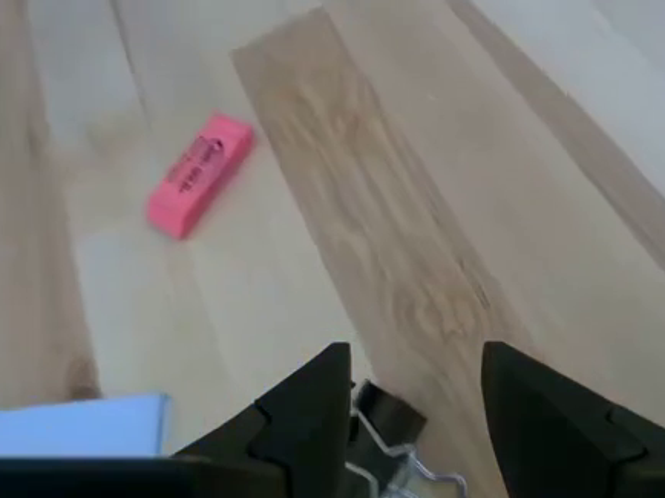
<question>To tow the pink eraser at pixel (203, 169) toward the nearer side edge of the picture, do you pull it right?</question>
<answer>no</answer>
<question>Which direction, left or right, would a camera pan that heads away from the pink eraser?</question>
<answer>right</answer>
